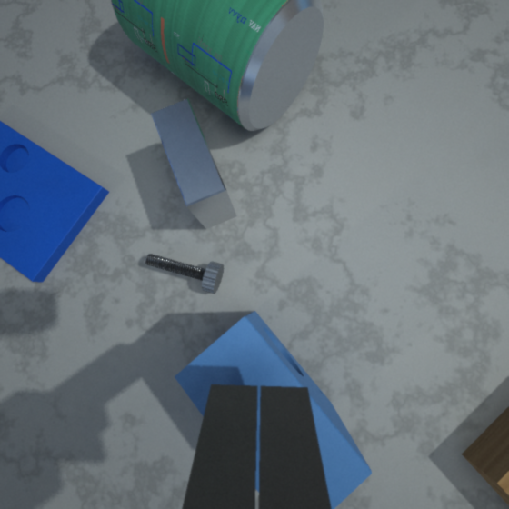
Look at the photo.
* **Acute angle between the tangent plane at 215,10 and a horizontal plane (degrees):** 27
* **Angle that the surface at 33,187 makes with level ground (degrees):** 0
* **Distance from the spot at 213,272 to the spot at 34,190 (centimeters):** 14.0
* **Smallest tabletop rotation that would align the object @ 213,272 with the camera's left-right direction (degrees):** 16
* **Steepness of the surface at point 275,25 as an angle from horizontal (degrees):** 45
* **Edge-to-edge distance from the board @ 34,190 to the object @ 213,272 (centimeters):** 5.6
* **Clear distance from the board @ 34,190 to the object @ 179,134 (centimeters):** 5.4
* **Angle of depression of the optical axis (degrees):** 80
